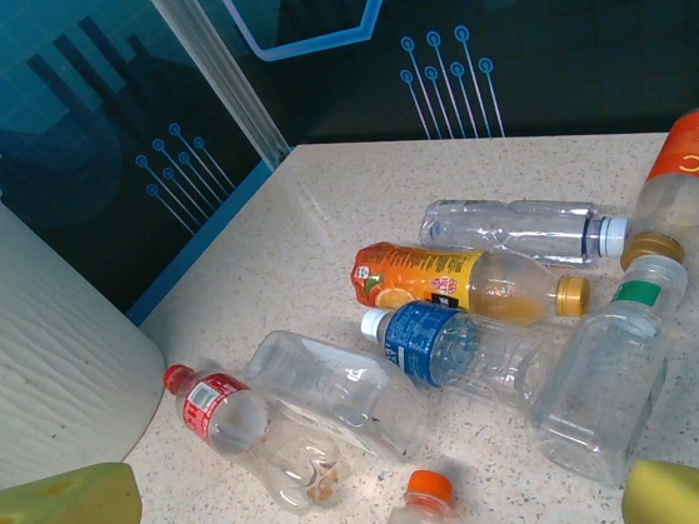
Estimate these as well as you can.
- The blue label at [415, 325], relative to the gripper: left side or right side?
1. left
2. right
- 2
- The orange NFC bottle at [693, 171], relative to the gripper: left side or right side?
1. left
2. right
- 2
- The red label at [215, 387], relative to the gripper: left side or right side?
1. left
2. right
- 1
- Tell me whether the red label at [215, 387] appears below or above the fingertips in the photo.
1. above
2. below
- 1
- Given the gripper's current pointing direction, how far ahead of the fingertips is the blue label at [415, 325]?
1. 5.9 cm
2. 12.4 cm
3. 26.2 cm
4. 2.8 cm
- 3
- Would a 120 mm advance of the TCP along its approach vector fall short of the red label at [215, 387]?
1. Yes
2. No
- 1
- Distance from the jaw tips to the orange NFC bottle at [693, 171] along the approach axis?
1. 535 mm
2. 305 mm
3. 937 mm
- 2
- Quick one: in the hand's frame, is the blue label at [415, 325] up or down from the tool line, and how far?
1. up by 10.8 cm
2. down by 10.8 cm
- 2
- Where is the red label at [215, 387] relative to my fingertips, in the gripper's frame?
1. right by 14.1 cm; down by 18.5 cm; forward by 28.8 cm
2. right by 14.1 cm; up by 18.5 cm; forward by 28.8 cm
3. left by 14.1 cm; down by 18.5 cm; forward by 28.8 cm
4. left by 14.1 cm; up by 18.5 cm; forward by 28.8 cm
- 3
